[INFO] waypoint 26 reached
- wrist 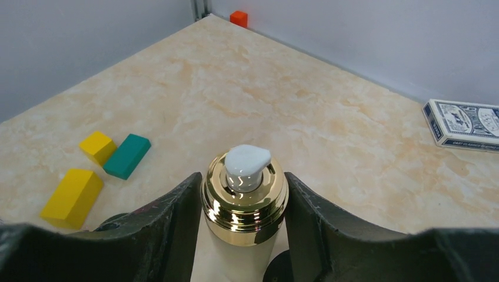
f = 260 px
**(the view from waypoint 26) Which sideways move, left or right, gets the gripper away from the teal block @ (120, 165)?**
right

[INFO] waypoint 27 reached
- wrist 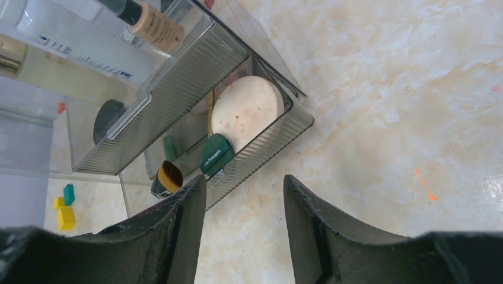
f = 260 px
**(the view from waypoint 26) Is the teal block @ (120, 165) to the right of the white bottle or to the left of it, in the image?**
left

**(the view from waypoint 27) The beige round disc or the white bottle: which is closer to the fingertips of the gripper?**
beige round disc

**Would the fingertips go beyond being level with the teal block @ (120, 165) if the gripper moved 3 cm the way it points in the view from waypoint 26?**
No.

